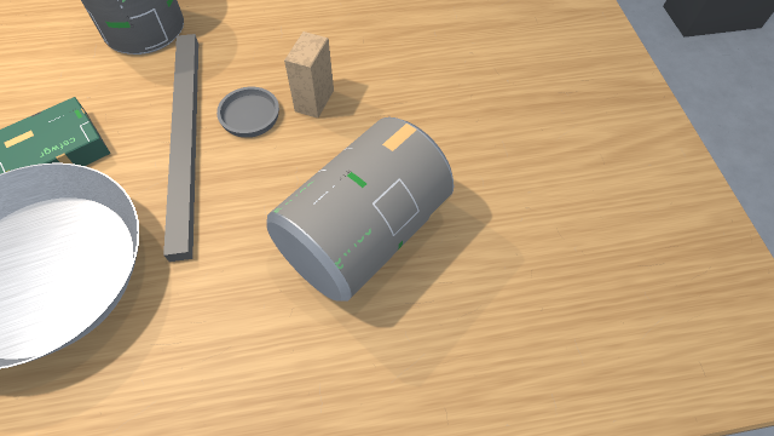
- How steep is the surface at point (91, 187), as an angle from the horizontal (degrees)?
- Approximately 62 degrees
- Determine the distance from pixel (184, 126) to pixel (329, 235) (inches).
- Approximately 8 inches
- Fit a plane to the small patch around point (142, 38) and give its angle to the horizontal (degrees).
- Approximately 90 degrees
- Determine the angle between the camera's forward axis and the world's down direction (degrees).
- Approximately 30 degrees
